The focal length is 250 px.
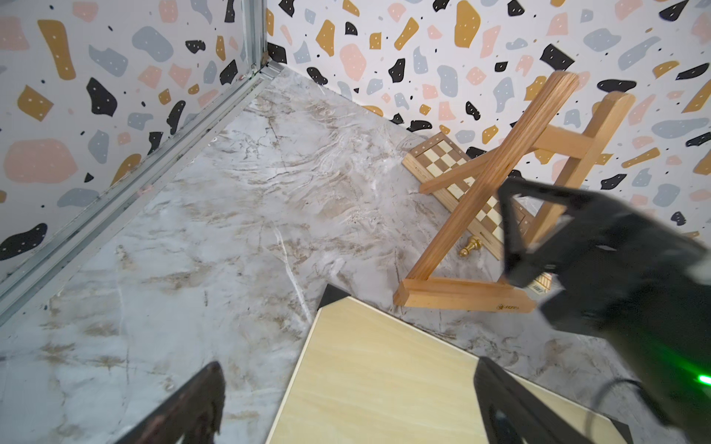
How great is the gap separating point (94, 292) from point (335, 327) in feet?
0.822

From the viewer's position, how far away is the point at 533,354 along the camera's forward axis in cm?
36.1

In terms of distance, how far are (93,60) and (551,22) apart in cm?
61.1

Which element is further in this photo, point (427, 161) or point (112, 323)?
point (427, 161)

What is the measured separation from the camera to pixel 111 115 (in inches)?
12.45

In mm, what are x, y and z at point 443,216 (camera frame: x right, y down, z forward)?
(162, -24, 439)

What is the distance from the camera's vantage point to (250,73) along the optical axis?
50.6 cm

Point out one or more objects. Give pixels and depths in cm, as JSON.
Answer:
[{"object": "bottom ledge", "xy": [461, 295], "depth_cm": 30.6}, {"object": "pale board", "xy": [384, 383], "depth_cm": 28.6}, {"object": "marble tabletop", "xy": [230, 230], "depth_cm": 32.0}]

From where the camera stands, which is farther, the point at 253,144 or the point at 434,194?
the point at 434,194

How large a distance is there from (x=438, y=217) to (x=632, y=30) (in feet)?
1.190

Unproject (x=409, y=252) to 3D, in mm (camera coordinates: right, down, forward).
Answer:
(90, 31, 383)

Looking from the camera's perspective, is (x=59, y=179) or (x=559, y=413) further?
(x=559, y=413)

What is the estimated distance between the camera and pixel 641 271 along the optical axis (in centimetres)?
11.4

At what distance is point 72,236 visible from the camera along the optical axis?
290 mm

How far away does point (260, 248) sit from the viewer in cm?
32.0

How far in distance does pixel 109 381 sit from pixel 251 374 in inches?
4.78

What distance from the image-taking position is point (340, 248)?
35.2 cm

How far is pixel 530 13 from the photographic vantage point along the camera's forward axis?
37.7 cm
